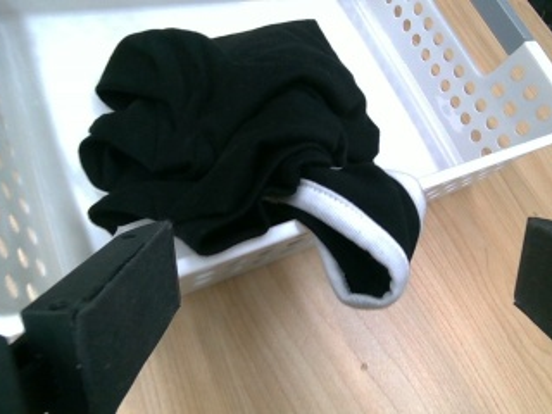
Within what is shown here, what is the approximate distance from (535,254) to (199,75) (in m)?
0.155

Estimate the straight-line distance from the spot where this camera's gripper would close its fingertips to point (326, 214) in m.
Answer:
0.016

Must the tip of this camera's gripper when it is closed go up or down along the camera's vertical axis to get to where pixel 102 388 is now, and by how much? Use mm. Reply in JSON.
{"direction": "down", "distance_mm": 23}

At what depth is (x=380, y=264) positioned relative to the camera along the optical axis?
0.405 ft

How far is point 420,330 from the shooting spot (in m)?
0.214

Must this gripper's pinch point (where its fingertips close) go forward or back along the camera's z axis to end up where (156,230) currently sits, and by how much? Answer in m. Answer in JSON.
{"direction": "back", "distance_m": 0.029}

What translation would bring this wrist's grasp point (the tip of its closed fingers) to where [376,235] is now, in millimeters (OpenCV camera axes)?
(14, 3, 11)

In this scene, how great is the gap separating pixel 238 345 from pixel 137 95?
0.141 metres

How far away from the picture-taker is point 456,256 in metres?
0.239

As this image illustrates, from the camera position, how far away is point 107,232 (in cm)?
18.4

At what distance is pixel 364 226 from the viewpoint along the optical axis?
0.402 ft

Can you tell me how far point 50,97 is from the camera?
0.222m

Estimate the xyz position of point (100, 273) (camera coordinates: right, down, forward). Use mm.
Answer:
(-30, 11, 67)

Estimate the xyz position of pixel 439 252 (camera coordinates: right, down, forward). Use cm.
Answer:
(10.7, 3.0, 23.7)

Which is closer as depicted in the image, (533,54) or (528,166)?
(533,54)

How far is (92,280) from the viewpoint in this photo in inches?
2.56

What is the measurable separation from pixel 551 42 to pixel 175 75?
395mm

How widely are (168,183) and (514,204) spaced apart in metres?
0.249

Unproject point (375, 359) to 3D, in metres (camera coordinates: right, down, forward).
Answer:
(0.055, 0.084, 0.203)

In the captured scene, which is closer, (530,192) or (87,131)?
(87,131)

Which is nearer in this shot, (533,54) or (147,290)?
(147,290)

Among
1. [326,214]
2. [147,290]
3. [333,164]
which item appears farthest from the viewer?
[333,164]

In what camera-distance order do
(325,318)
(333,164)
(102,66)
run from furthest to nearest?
(102,66), (325,318), (333,164)

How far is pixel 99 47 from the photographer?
24.1 centimetres

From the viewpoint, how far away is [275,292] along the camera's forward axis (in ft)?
0.676

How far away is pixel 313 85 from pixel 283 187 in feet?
0.208
